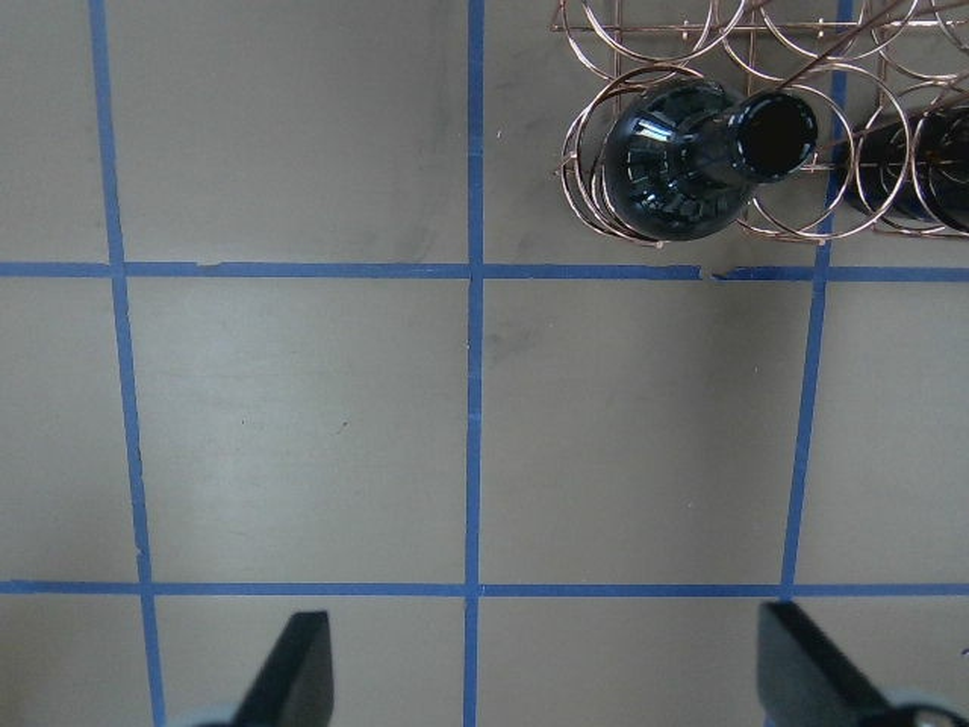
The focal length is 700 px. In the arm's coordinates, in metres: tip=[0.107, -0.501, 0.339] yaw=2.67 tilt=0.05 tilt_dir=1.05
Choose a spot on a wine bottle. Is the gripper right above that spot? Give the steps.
Wine bottle: at (691, 150)
Where the gripper would land: (507, 377)
Error right in the image ≈ 0.067 m
Error up in the image ≈ 0.122 m
Image right, in the arm's axes = (cos(yaw), sin(yaw)) = (cos(2.67), sin(2.67)) = (-0.891, 0.454)
Image up, in the arm's axes = (-sin(yaw), cos(yaw)) = (-0.454, -0.891)
Move = error right × image right + error up × image up = 0.067 × (-0.891, 0.454) + 0.122 × (-0.454, -0.891) = (-0.115, -0.078) m
Target = tip + move = (0.107, -0.501) + (-0.115, -0.078) = (-0.008, -0.579) m
Distance to move = √((-0.115)² + (-0.078)²) = 0.139 m
Lined up (within 0.02 m)? 0.139 ≥ 0.02, so no
